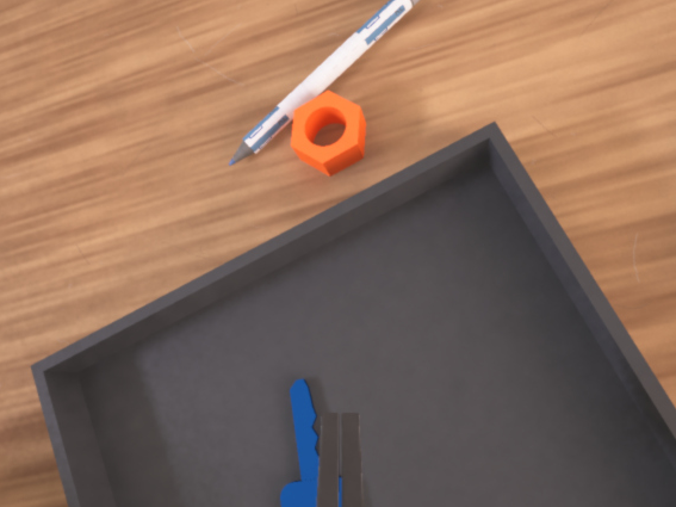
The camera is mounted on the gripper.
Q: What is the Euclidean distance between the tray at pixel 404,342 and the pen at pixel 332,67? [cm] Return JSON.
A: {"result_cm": 11.2}
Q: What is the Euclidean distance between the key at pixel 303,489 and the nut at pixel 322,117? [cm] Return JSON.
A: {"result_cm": 13.7}
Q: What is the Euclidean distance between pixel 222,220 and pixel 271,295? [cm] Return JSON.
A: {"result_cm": 4.0}
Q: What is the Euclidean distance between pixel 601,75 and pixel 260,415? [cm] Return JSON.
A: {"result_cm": 17.5}
